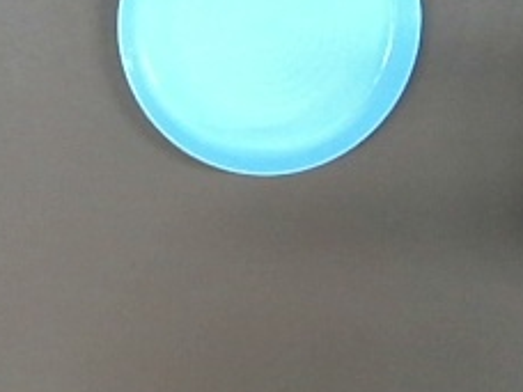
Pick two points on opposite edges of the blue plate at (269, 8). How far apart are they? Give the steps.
Physical size ≈ 18.7 cm
Edge pixels: (118, 22), (420, 22)
Size in pixels = 420 − 118 = 302 px
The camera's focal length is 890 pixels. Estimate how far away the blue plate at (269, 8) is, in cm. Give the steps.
Distance from the camera = focal length × physical size / size in pixels = 890 × 18.7 / 302 = 55.1 cm
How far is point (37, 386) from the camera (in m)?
0.625
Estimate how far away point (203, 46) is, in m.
0.564
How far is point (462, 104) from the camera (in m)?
0.577
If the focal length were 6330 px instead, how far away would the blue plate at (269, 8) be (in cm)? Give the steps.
Distance from the camera = focal length × physical size / size in pixels = 6330 × 18.7 / 302 = 392.0 cm
